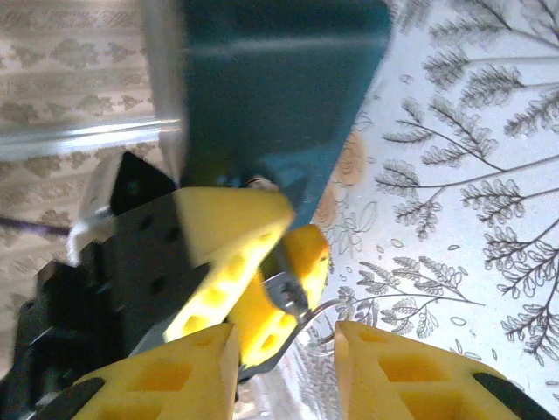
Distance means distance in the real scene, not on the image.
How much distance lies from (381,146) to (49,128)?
790mm

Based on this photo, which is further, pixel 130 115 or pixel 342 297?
pixel 130 115

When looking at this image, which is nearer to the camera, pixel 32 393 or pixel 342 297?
pixel 32 393

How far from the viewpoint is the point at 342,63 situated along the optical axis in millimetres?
111

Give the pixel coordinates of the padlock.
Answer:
(288, 296)

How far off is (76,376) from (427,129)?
0.473ft

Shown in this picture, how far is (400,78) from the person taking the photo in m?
0.12

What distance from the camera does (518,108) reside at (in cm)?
8.6

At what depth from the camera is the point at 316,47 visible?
10.3 cm

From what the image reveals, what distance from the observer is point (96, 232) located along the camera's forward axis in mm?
170

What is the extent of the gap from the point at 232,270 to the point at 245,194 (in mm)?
28

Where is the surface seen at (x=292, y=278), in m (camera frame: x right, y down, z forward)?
(0.004, 0.024, 0.120)

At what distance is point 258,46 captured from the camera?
0.316 ft

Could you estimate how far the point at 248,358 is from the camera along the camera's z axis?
0.14 metres

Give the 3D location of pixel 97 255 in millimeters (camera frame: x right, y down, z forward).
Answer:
(-76, 19, 139)

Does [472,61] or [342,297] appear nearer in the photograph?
[472,61]

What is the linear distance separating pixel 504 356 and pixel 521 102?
7.6 cm

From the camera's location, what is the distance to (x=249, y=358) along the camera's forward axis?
0.14 meters
